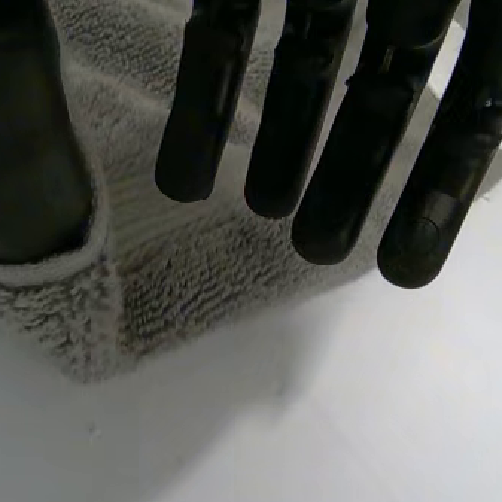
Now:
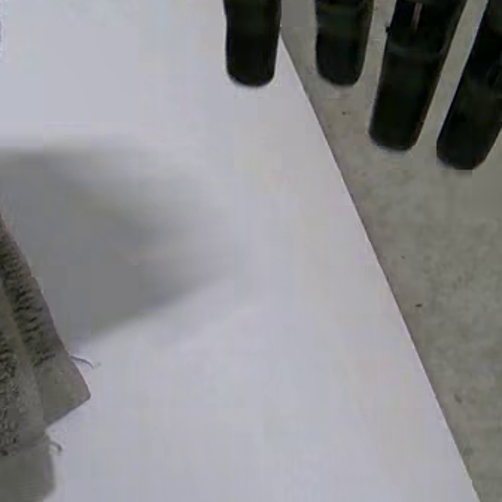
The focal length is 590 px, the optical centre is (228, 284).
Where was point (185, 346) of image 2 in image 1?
out of view
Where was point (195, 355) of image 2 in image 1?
out of view
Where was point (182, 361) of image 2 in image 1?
out of view
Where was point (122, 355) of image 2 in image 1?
[477, 247]
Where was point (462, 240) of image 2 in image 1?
out of view
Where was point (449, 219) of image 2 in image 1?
out of view
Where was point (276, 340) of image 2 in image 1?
out of view
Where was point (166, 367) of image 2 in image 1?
out of view
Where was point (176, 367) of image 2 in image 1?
out of view
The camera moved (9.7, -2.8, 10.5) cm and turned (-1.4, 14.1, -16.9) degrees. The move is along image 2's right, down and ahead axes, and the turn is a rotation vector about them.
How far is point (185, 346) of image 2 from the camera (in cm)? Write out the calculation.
In image 1: out of view, so can't triangulate
Depth ≈ 26.7 cm
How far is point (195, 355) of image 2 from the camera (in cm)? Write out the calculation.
In image 1: out of view, so can't triangulate
Depth ≈ 27.2 cm
